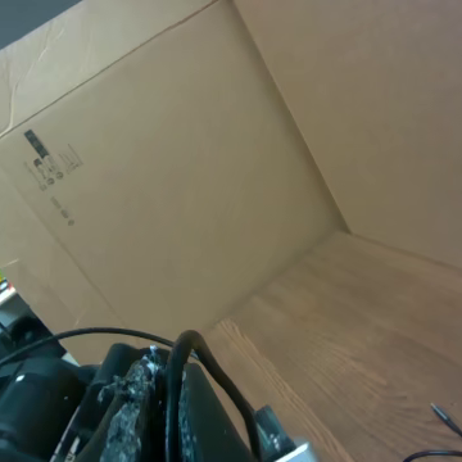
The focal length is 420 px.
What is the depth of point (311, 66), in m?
0.795
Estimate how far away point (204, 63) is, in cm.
96.6
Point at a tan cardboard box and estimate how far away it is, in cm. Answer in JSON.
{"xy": [143, 200], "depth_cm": 99.1}
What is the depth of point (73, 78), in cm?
90.6
